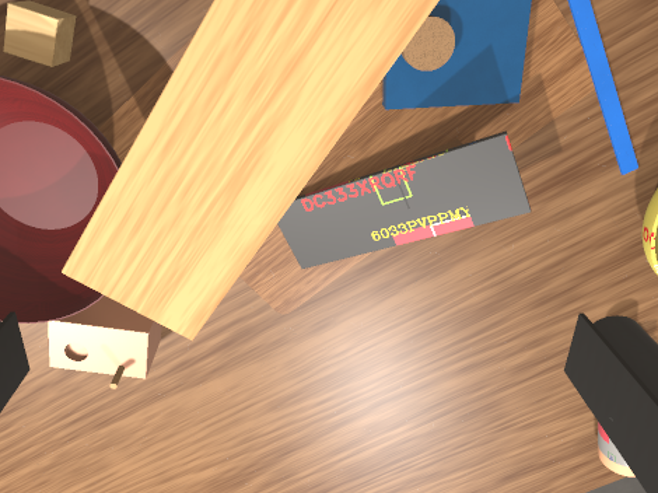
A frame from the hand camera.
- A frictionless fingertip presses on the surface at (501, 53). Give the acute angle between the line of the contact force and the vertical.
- around 0 deg
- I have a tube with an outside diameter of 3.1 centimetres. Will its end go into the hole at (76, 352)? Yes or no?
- no
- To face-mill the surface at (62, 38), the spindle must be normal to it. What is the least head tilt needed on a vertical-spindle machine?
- around 89 deg
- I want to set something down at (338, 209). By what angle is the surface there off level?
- around 16 deg
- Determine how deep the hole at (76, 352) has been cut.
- around 0.7 centimetres
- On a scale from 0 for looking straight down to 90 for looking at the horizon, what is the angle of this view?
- around 28 deg
